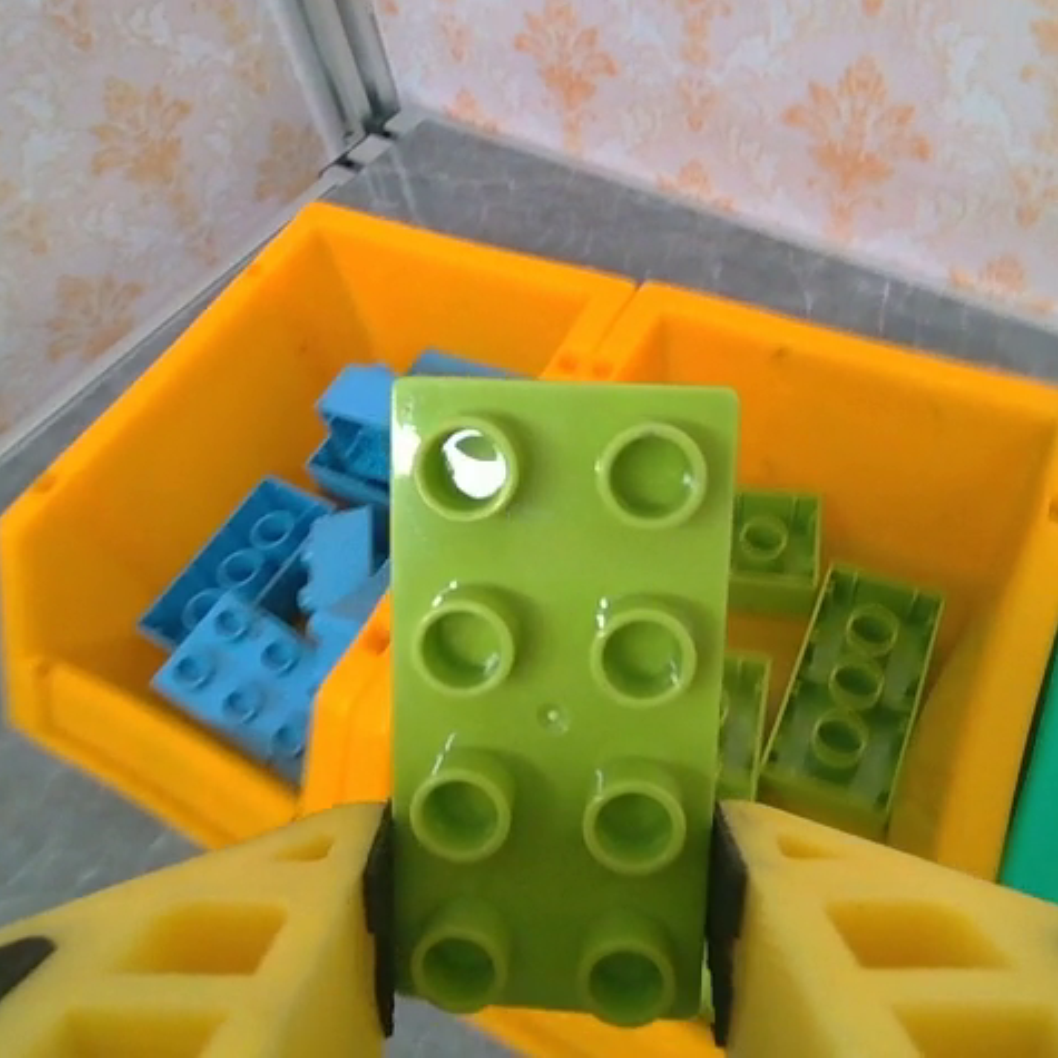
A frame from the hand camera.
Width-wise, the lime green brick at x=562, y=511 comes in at 1.2 inches.
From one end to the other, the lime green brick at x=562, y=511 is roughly 2.4 inches.
